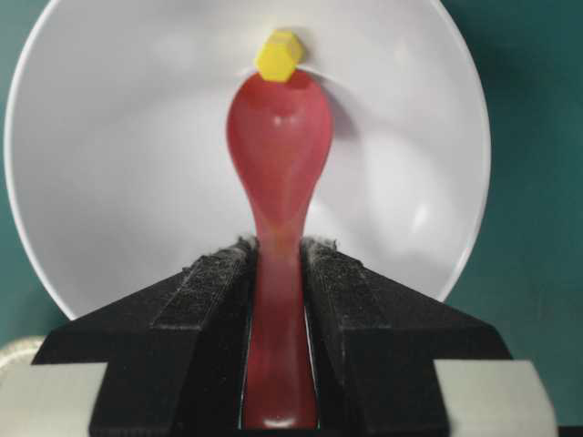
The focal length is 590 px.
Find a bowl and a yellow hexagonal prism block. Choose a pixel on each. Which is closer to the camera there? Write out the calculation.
Bowl: pixel (110, 182), depth ≈ 22.7 cm
Yellow hexagonal prism block: pixel (280, 54), depth ≈ 20.5 cm
Comparison: 20.5 < 22.7
Closer to the camera: yellow hexagonal prism block
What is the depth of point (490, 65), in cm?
24.0
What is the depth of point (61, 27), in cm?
19.4
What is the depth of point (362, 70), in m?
0.223
